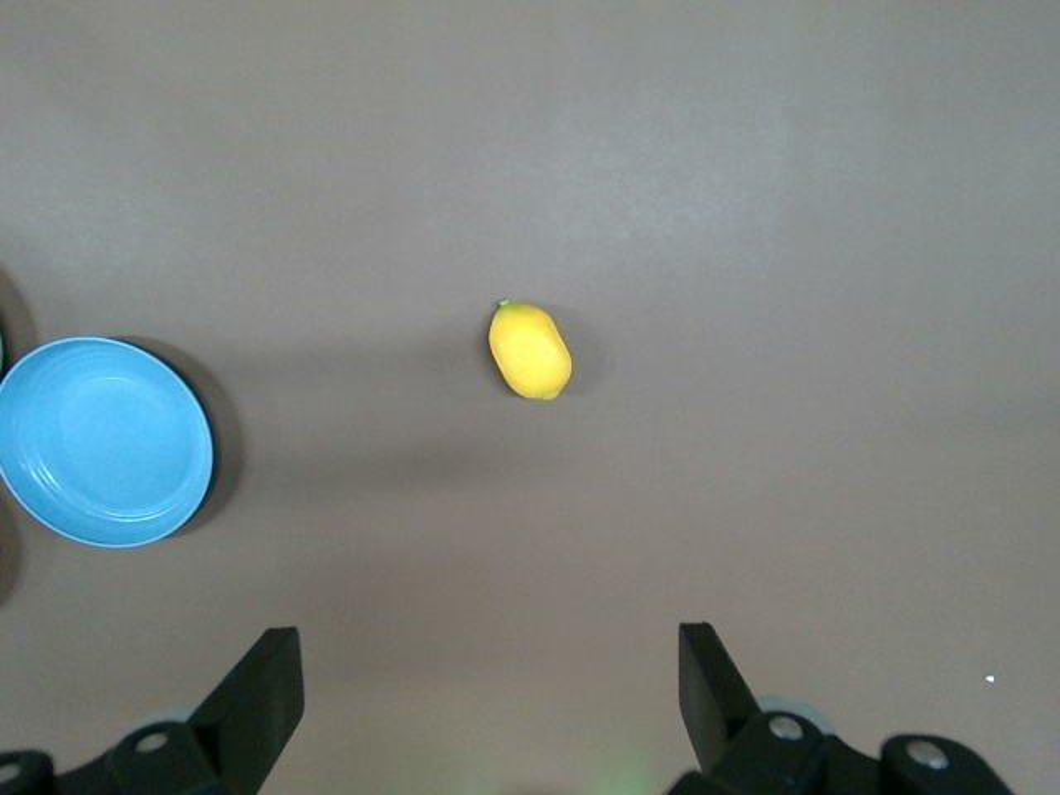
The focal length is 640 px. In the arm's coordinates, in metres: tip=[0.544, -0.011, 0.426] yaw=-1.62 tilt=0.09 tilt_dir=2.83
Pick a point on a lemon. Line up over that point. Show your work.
Lemon: at (532, 355)
Going straight down, the gripper lands at: (527, 378)
Offset right in the picture ≈ 0.004 m
Offset up in the picture ≈ 0.020 m
Picture right, in the arm's axes = (cos(yaw), sin(yaw)) = (cos(-1.62), sin(-1.62)) = (-0.049, -0.999)
Picture up, in the arm's axes = (-sin(yaw), cos(yaw)) = (0.999, -0.049)
Move = offset right × picture right + offset up × picture up = 0.004 × (-0.049, -0.999) + 0.020 × (0.999, -0.049) = (0.020, -0.005) m
Goal = tip + move = (0.544, -0.011) + (0.020, -0.005) = (0.564, -0.016) m
Length of the move = √(0.020² + (-0.005)²) = 0.021 m
Already lined up (within 0.02 m)? 0.021 ≥ 0.02, so no
